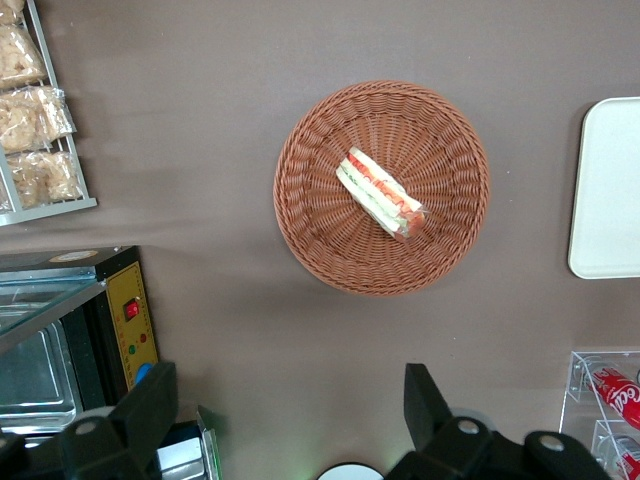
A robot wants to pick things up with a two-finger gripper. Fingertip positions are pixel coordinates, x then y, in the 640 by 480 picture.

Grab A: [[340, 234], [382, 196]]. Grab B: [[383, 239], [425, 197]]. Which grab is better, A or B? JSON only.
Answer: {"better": "B", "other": "finger_hits_object"}

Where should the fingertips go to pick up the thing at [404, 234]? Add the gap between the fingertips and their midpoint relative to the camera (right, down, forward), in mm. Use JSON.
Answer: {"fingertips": [[366, 222], [409, 183]], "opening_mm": 71, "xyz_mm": [81, -53, 484]}

